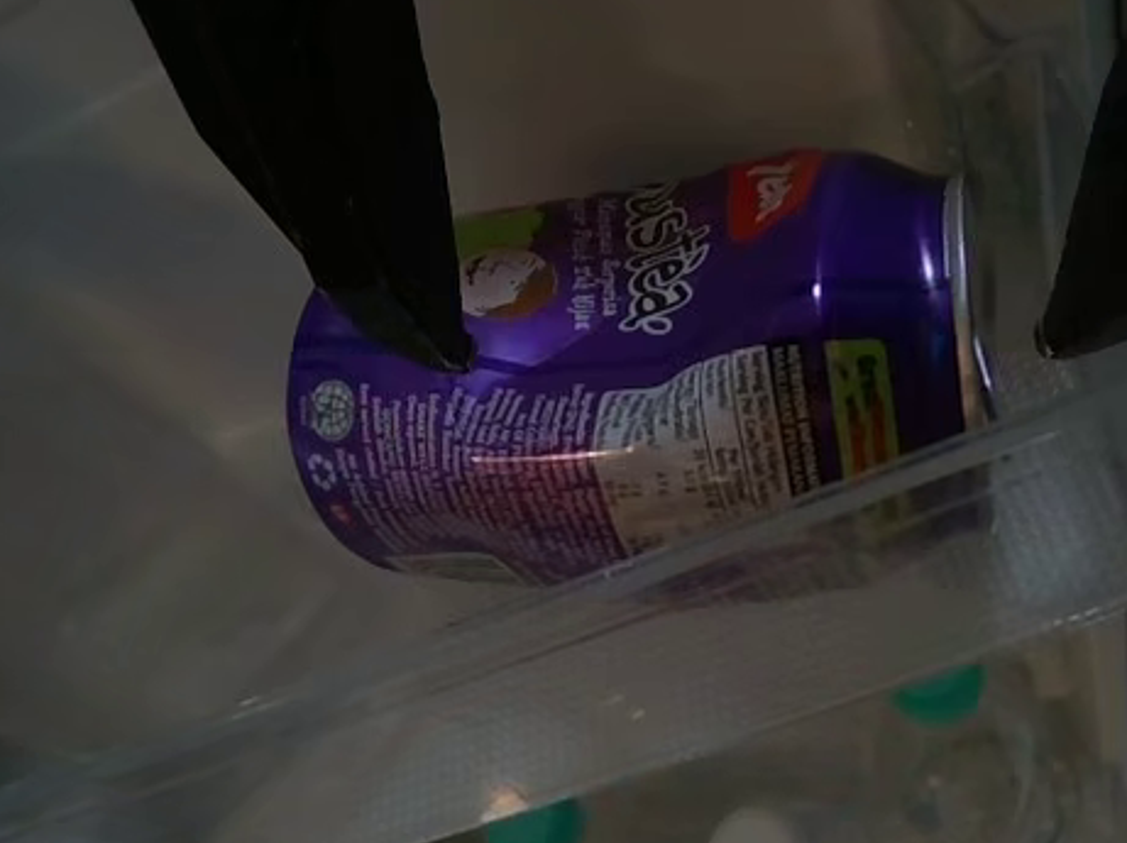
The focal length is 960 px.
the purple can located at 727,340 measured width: 0.051 m
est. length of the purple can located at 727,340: 0.097 m
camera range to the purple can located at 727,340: 0.120 m
